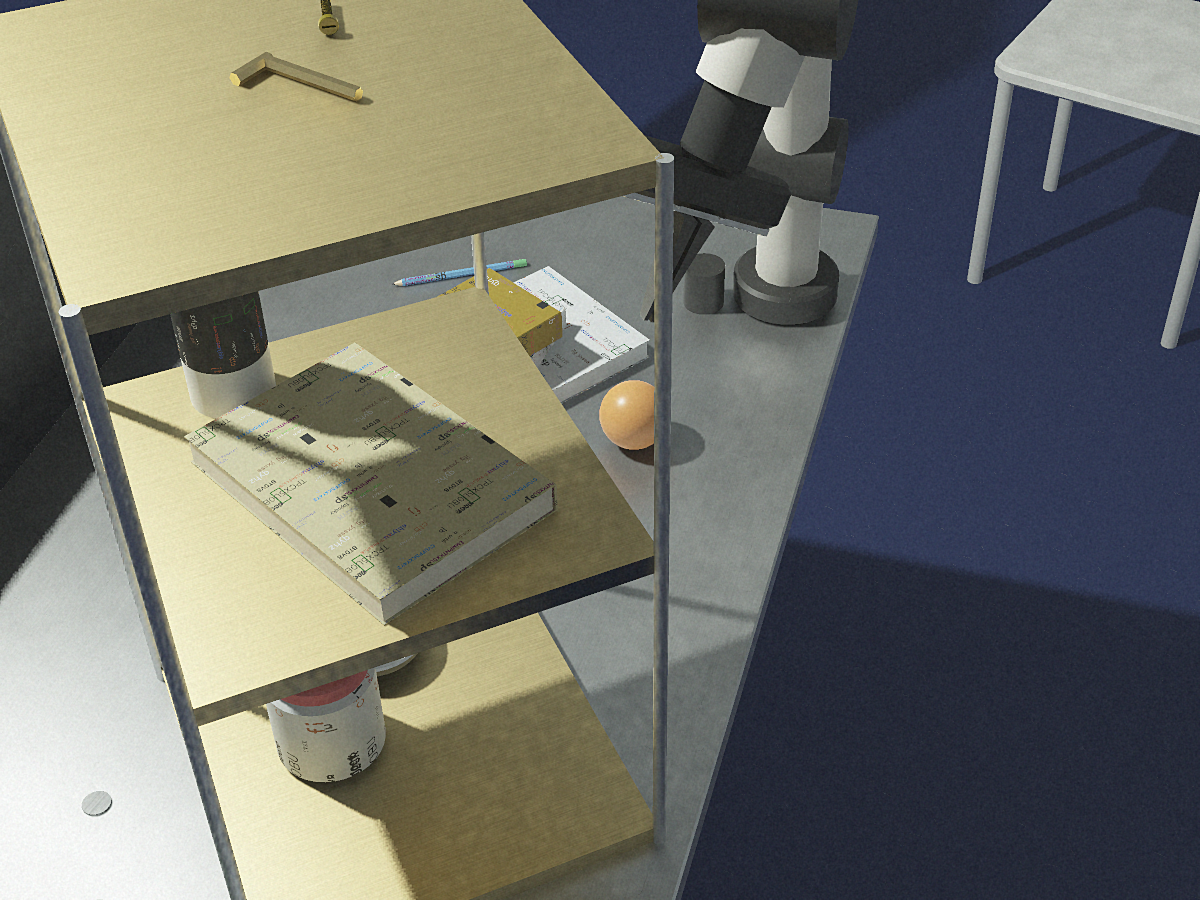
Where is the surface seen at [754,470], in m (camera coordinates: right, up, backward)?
(0.144, -0.019, -1.548)

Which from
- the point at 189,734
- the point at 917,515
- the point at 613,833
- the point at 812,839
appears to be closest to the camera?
the point at 189,734

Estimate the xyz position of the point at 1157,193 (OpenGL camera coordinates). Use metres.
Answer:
(1.142, 0.525, -3.403)

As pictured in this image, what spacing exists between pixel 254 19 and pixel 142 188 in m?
0.183

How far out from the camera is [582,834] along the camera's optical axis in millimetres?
1229

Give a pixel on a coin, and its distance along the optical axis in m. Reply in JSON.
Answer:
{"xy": [96, 803], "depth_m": 1.276}

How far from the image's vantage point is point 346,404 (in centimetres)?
112.1

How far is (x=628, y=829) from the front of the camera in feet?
4.041

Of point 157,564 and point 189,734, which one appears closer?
point 189,734

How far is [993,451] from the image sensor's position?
2.822m

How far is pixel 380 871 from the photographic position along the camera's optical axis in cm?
120.8

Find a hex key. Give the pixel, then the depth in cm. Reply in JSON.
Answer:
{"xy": [295, 74], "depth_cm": 91.5}

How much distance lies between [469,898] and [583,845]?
3.64 inches

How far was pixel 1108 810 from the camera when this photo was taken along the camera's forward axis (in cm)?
226.9

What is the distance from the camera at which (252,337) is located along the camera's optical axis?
111.8 centimetres

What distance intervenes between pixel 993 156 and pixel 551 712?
77.95 inches

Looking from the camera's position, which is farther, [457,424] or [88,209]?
[457,424]

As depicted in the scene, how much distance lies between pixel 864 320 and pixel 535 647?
186.3 centimetres

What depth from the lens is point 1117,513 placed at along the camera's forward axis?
2.703 metres
